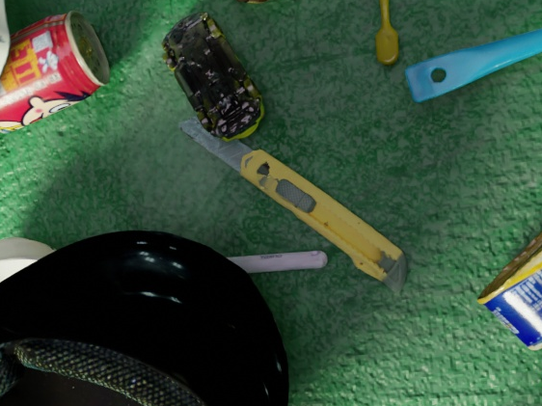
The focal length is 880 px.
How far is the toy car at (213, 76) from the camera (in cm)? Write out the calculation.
Edges: (178, 21), (248, 136)
True span: about 10.0 cm
Span in the image = sqrt((248 - 178)^2 + (136 - 21)^2) = 135 px
Distance = focal length * true span / span in the image = 880 * 10.0 / 135 = 65.2 cm
